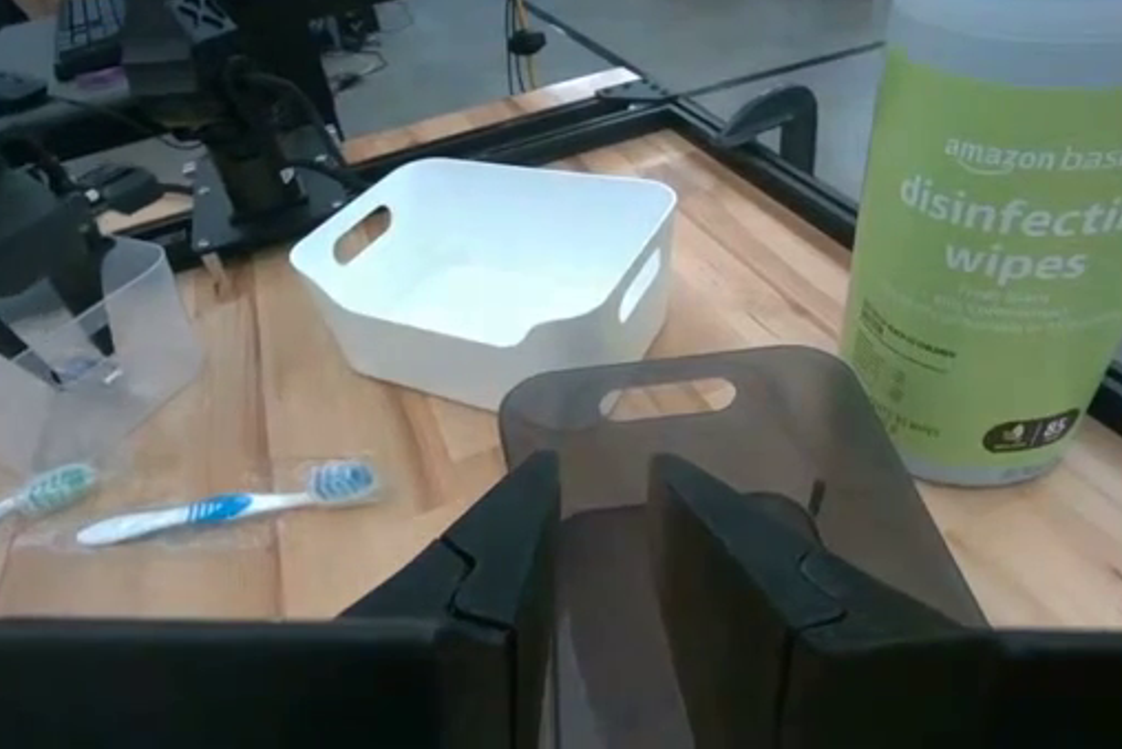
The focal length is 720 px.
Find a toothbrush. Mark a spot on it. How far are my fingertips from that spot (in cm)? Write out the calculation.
Where the fingertips would meet: at (618, 477), depth ≈ 10.9 cm
Toothbrush: at (341, 482), depth ≈ 35.6 cm
Forward = object depth - fingertip depth = 35.6 - 10.9 = 24.7 cm
Right of the fingertips ≈ -11.4 cm
Down from the fingertips ≈ 4.5 cm
Total distance = sqrt(forward^2 + right^2 + down^2) = sqrt(24.7^2 + (-11.4)^2 + 4.5^2) = 27.6 cm
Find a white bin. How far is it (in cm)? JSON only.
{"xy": [502, 288], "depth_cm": 48.6}
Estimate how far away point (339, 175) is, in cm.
61.0
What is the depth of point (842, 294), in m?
0.442
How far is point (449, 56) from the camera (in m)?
3.601
